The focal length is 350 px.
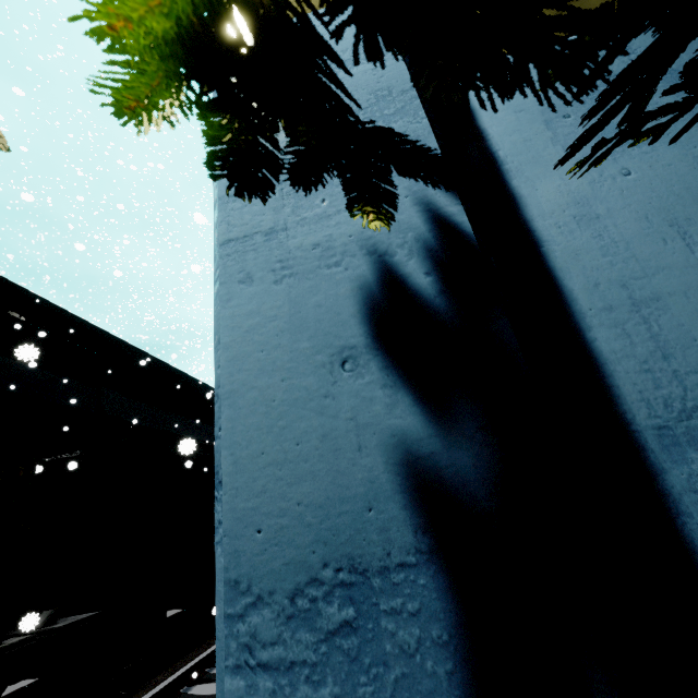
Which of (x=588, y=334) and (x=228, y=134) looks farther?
(x=588, y=334)

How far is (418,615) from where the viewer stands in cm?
79

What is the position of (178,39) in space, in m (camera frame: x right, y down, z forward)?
(-0.23, -0.42, 0.47)

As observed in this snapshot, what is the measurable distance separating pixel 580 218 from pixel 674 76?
1.11m

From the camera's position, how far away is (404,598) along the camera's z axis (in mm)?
811

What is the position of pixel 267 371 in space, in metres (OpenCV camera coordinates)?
(-0.26, 0.07, 1.10)

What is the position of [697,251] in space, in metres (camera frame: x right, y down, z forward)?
(1.50, -0.42, 1.51)

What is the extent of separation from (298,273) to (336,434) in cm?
58

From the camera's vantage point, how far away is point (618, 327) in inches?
56.9

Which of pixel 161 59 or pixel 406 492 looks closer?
pixel 161 59

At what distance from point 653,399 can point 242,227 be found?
1702 mm

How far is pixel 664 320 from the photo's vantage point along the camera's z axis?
4.67 feet

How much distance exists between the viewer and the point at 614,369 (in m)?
1.39

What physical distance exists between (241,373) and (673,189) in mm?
2111

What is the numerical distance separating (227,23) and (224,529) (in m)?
1.04

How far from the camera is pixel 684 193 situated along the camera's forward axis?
1622 mm

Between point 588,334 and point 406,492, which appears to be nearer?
point 406,492

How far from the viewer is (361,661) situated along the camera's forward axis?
2.56ft

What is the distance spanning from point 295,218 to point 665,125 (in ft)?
4.22

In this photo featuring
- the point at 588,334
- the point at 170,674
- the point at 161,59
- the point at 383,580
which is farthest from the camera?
the point at 170,674

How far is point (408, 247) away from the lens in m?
1.18

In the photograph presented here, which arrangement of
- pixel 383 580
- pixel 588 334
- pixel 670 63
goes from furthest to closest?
1. pixel 588 334
2. pixel 670 63
3. pixel 383 580

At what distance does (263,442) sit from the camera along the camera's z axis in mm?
1014
